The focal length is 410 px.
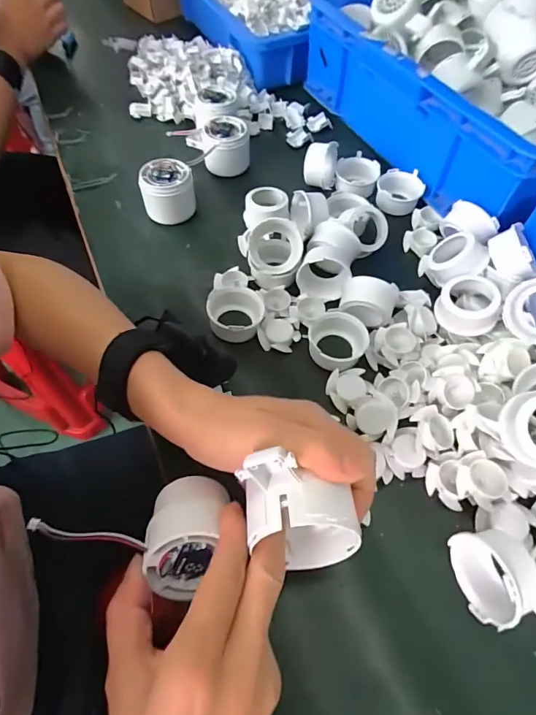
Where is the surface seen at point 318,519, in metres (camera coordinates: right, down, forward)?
(0.024, 0.077, 0.198)

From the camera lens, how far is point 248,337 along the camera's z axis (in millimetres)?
392

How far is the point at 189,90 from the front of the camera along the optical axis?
1.922 feet

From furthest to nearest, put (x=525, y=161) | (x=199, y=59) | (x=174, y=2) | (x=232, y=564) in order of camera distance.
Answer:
(x=174, y=2), (x=199, y=59), (x=525, y=161), (x=232, y=564)

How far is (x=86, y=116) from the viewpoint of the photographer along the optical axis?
58.8 cm

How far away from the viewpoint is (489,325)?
37.1 centimetres

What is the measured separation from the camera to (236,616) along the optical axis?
0.198 m

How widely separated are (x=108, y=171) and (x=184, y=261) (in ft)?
0.584

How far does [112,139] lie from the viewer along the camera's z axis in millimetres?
552

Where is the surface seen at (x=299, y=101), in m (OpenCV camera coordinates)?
(0.047, -0.377, 0.587)

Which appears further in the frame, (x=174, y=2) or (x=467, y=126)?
(x=174, y=2)

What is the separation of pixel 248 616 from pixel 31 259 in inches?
11.48

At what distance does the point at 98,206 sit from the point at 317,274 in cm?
28.1

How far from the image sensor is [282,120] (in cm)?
57.8

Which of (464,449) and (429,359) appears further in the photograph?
(429,359)

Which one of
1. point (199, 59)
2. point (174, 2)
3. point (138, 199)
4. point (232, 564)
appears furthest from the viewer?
point (174, 2)

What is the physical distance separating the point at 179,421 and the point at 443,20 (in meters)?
0.609

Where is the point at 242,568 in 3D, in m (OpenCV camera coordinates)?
(-0.013, 0.107, 0.212)

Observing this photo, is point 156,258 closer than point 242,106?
Yes

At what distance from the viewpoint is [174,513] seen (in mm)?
240

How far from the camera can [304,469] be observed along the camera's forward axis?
21.1cm

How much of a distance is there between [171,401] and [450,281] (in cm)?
28.2

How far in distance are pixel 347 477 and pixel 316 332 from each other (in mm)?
207
